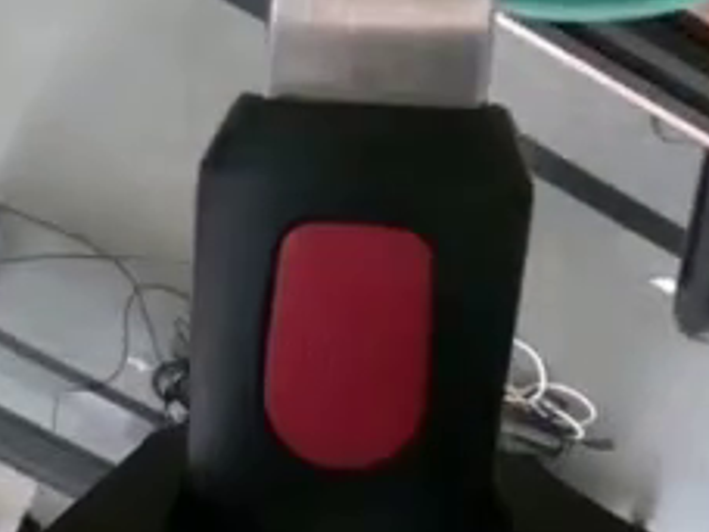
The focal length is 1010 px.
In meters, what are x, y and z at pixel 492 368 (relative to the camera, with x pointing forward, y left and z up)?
(0.083, -0.011, -0.008)

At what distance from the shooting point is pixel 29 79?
2.012 metres

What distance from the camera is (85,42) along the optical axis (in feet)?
6.139

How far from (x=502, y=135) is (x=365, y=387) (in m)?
0.023

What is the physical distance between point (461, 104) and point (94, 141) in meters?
2.124

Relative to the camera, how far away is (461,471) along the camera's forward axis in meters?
0.084

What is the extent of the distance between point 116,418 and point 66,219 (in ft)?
1.820

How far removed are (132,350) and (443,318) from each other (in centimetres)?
259.2

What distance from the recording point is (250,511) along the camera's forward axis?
83mm

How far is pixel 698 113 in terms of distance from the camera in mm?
322

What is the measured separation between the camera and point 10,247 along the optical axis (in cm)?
253.5

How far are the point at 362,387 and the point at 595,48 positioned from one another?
0.838 ft

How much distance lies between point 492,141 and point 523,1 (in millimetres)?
99

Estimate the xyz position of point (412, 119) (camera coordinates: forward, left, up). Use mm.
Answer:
(81, -4, 11)

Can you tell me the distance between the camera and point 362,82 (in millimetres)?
82

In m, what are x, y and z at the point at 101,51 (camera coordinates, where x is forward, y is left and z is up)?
(1.871, 0.481, 0.404)

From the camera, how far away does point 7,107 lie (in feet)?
6.950

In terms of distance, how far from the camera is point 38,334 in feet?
8.425
